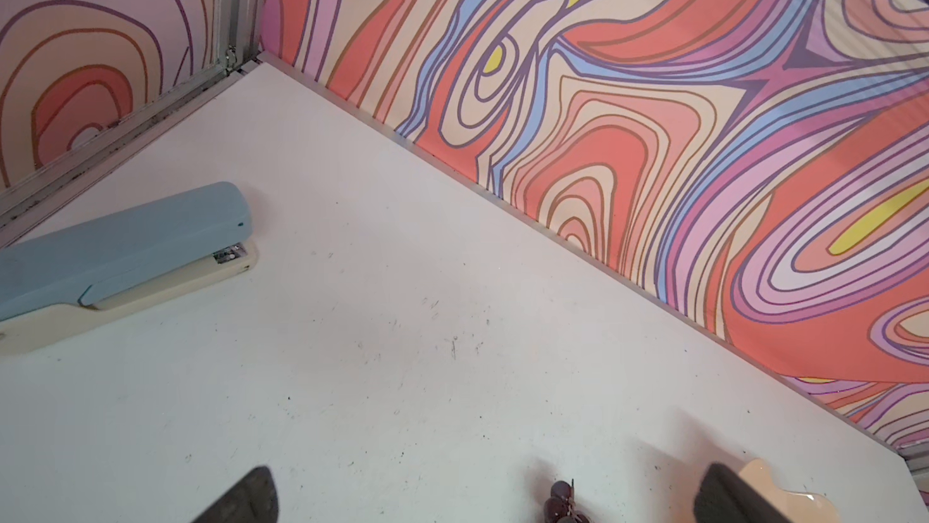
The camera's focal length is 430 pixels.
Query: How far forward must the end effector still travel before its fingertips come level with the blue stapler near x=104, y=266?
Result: approx. 153 millimetres
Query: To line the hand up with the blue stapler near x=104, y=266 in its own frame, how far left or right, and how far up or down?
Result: left by 217 millimetres and down by 30 millimetres
